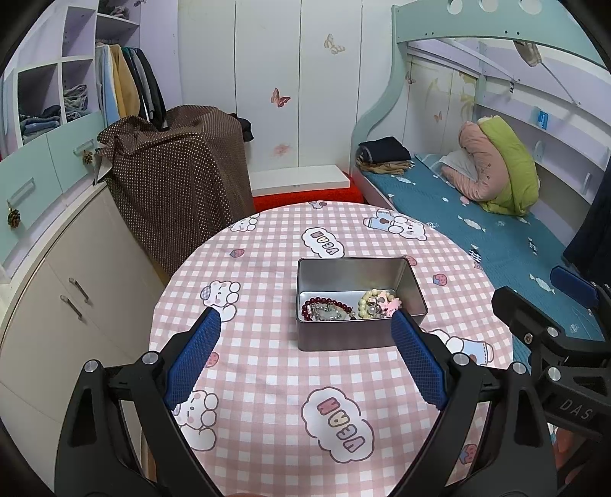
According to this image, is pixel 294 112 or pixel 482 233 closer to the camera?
pixel 482 233

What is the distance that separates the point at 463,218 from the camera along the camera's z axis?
100.8 cm

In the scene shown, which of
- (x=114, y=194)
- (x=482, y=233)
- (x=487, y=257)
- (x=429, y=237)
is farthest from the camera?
(x=482, y=233)

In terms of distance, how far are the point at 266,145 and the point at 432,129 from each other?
1.28 metres

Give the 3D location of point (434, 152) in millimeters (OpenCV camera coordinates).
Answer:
(1044, -766, 1598)

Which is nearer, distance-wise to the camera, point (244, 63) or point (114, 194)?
point (114, 194)

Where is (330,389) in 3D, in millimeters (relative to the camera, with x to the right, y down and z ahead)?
(27, 158, 224)

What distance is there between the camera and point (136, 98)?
2.385 ft

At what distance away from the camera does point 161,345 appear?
254 mm

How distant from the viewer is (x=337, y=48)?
3.505ft

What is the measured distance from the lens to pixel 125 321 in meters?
0.68

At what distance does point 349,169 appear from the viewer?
1.63m

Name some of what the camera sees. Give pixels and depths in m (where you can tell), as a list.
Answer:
- pink checked cloth [267, 382]: 0.230 m
- dark red bead bracelet [320, 306]
- silver metal tin [358, 275]: 0.311 m
- cream bead bracelet [372, 304]

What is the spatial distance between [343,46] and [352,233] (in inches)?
54.53

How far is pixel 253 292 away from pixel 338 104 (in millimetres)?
1431

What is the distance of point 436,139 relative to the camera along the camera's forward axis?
1531 mm

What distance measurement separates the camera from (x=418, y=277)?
0.35 metres

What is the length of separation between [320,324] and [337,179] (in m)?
1.27
